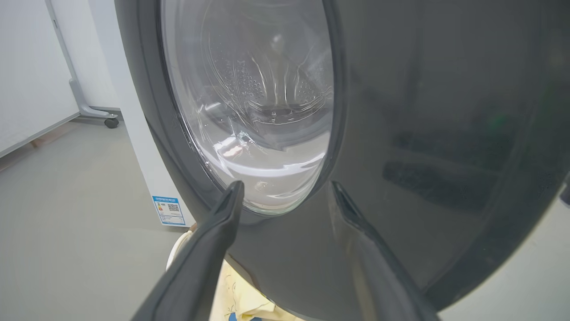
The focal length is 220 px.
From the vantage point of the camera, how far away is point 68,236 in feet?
1.913

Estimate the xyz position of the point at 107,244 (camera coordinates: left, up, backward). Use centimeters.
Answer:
(47.6, -24.4, -57.4)

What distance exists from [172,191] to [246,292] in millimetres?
290

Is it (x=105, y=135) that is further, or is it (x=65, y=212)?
(x=105, y=135)

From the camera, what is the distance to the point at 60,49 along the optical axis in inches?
36.36

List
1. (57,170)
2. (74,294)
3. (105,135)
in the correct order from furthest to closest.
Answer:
(105,135), (57,170), (74,294)

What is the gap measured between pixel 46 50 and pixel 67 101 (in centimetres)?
23.6

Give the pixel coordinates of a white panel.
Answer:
(26,67)

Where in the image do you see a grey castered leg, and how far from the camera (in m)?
[95,112], 1.114 m

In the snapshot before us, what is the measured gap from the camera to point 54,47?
35.31 inches

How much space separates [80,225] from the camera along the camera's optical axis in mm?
618

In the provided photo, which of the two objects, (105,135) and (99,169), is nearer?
(99,169)

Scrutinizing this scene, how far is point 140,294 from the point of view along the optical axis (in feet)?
1.570

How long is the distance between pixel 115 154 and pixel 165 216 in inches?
21.74

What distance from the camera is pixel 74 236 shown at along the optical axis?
58.6cm

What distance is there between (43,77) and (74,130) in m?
0.292

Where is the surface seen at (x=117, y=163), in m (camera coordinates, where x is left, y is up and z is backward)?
(0.673, -0.035, -0.868)

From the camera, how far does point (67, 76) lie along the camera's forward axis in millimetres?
979

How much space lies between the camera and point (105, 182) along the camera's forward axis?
77.7 cm
